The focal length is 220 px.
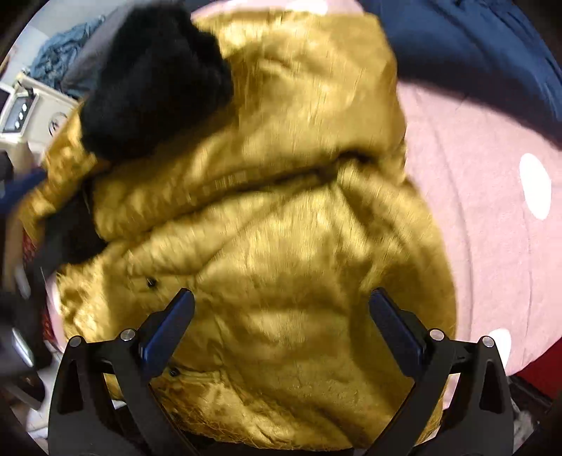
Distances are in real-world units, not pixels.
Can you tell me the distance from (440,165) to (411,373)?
153 mm

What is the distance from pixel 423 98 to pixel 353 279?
0.174 metres

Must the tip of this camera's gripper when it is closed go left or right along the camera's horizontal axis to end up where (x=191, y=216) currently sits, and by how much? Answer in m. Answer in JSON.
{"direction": "left", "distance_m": 0.060}

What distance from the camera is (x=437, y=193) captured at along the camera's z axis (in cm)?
13.4

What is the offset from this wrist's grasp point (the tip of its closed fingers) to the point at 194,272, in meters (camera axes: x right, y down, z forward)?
(-0.058, -0.007, 0.003)

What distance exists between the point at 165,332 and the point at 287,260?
0.237 ft

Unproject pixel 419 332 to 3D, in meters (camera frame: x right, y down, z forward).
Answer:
(0.056, 0.043, 0.067)

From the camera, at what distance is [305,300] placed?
11.8 cm

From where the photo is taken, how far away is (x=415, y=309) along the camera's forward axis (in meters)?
0.094

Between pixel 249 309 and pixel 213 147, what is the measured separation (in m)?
0.100

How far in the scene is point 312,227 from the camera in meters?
0.116

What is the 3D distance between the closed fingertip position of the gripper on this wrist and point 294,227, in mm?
39

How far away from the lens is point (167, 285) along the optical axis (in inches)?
5.34

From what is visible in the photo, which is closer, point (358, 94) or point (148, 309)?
point (358, 94)

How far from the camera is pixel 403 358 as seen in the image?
67mm

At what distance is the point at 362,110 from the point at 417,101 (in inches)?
3.92

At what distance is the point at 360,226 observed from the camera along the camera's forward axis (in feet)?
0.366

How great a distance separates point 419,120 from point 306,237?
0.146 m

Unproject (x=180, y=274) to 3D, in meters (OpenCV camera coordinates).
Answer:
(-0.069, 0.033, 0.134)

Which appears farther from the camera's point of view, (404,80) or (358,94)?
(404,80)

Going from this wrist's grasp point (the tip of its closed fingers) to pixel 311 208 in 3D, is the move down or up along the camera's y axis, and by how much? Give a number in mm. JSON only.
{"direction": "up", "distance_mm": 46}

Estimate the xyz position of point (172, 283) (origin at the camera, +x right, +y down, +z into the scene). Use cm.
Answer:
(-7.7, 4.1, 13.5)

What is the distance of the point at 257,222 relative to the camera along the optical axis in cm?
12.2

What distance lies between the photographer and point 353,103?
10.1 cm
